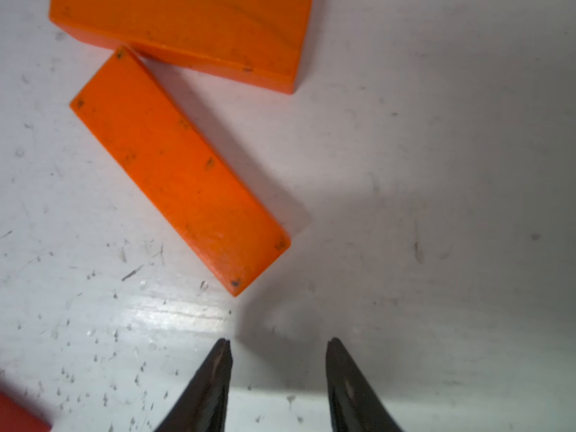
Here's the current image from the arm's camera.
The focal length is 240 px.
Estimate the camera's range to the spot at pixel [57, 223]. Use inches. 3.9 in or so.
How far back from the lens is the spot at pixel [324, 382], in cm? About 10.8 cm from the camera.
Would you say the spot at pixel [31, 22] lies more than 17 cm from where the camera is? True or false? false
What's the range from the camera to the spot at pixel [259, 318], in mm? Roughly 106 mm from the viewpoint.
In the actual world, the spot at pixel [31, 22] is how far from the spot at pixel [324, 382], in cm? It's about 18.7 cm.
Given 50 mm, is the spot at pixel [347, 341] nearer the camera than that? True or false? false
